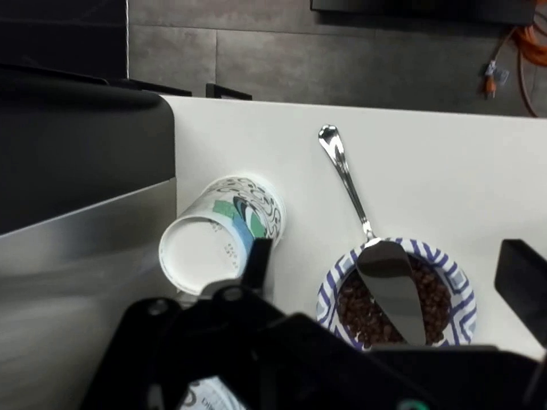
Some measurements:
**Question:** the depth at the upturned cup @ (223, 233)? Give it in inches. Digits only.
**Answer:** 11.9

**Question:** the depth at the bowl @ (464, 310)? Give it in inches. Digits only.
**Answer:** 14.7

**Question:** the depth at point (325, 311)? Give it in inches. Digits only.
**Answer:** 15.5

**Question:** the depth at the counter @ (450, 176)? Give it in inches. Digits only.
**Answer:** 15.5

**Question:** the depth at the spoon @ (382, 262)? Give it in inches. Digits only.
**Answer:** 14.8

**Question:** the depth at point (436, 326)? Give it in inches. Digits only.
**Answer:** 15.6

